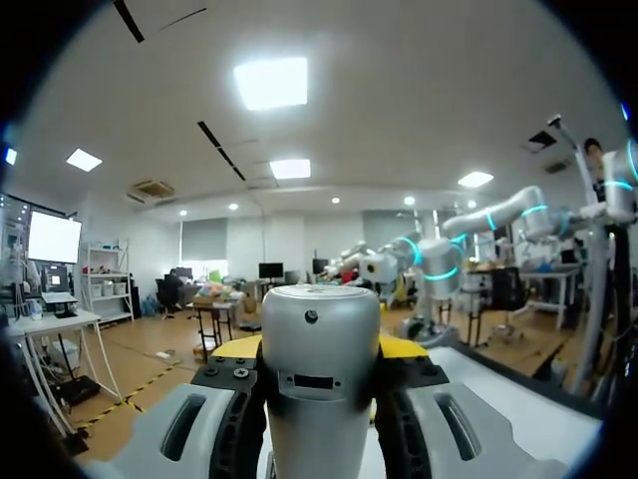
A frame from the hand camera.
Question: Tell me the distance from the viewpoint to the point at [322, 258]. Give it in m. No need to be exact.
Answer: 4.88m

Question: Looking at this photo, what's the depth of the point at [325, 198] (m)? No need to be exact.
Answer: 4.37m

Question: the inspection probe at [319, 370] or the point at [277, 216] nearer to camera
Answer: the inspection probe at [319, 370]

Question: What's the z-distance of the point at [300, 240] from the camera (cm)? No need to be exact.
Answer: 501cm

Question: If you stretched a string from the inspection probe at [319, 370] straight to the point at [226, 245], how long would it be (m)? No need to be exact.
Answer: 5.29m

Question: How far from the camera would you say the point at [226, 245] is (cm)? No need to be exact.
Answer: 479cm

